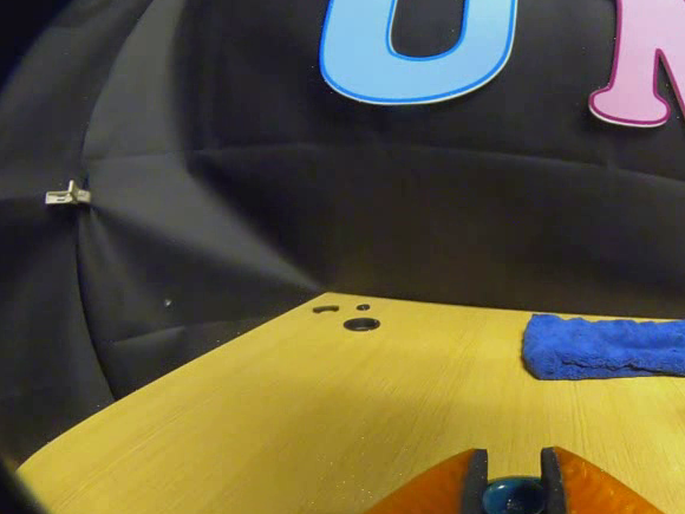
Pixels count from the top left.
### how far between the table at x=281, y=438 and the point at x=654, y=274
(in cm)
55.5

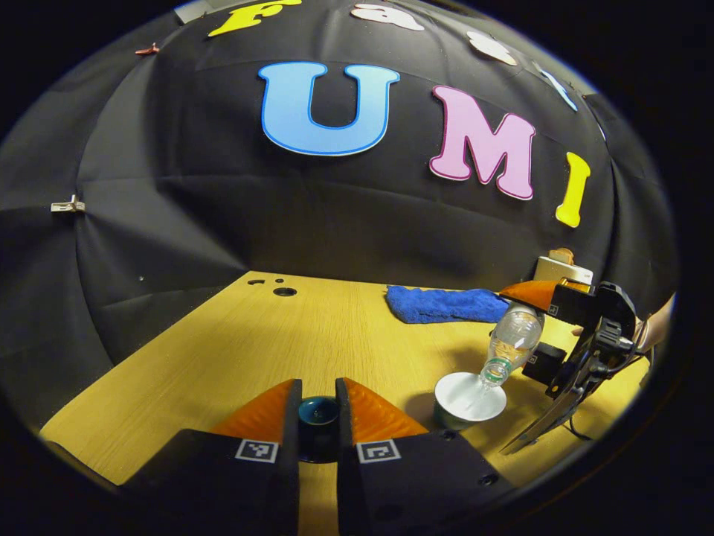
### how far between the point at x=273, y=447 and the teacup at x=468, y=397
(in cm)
22.0

